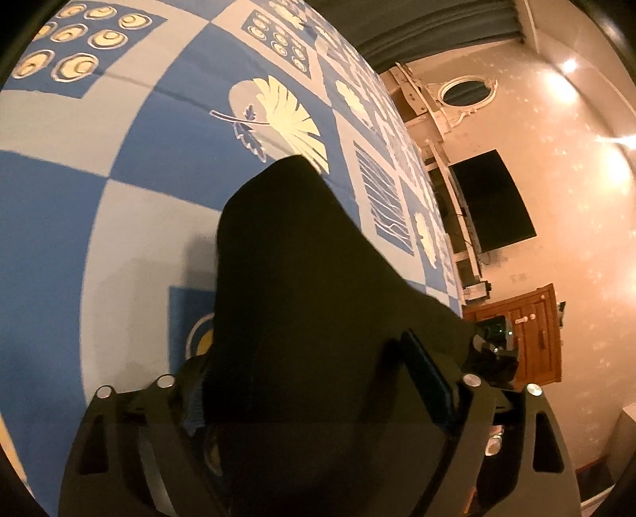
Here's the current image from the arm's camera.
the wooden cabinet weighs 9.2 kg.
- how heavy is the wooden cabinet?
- the wooden cabinet weighs 9.2 kg.
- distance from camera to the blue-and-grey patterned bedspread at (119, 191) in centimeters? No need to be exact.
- Approx. 8 cm.
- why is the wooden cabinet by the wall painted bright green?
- it isn't green, the cabinet is a reddish-brown wood color.
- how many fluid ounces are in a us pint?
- 16 fluid ounces
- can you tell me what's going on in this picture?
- it's a sideways view of a bedroom, with a dark piece of fabric in front of the gripper on a blue and pale patterned bedspread, and a mirror, a dark screen and a wooden cabinet in the background.
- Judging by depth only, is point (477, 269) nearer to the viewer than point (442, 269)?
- No.
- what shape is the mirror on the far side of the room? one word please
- oval
